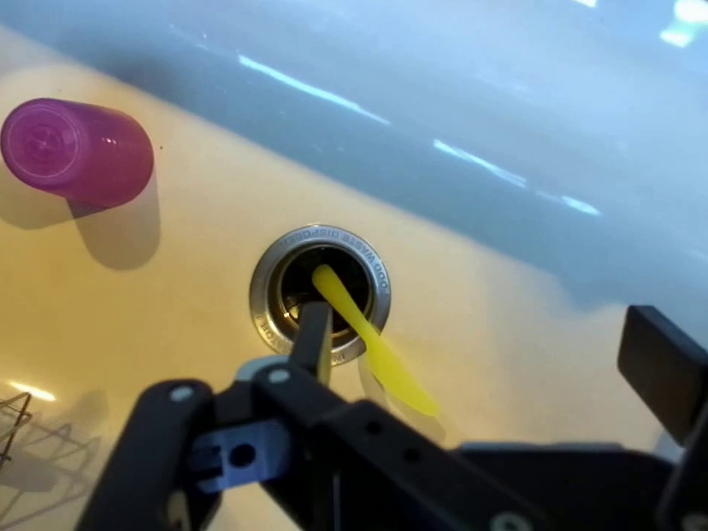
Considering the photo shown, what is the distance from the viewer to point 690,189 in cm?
41.3

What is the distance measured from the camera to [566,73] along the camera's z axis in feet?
1.36

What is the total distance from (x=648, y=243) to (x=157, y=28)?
1.354ft

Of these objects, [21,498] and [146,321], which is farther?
[146,321]

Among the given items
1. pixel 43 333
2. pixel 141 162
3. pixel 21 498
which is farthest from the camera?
pixel 43 333

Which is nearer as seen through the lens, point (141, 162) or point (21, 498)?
point (21, 498)

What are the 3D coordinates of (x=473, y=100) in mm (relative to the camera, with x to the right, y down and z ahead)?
(93, -128, 418)

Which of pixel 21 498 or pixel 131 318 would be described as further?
pixel 131 318

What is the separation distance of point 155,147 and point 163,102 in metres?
0.04

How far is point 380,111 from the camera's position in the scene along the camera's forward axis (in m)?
0.42

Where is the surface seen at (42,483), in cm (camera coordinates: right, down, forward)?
(-20.7, 14.5, 36.7)

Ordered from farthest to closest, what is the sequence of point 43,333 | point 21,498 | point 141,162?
point 43,333
point 141,162
point 21,498

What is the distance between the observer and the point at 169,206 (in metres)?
0.43

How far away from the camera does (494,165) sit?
0.42 metres

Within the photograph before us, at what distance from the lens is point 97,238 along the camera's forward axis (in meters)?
0.43

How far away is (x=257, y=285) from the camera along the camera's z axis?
17.21 inches

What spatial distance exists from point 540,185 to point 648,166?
8.5 centimetres

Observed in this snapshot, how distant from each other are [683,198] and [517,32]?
0.18 m

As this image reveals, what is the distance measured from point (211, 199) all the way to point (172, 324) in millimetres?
104

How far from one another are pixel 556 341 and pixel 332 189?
0.709ft

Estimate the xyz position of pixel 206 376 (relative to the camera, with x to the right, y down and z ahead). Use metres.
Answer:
(-0.118, 0.089, 0.437)

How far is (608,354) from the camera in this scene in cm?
42.6

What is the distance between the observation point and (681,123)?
413mm
